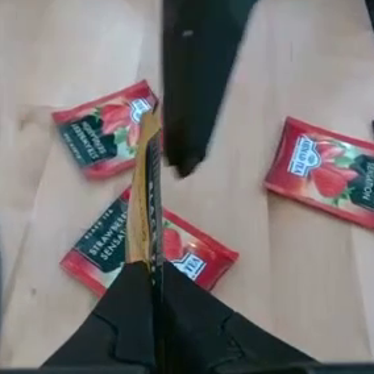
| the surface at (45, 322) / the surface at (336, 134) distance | 221 mm |
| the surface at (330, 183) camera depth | 278 mm |
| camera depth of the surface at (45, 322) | 207 mm |
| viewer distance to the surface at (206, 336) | 67 mm |
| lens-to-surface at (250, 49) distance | 357 mm |
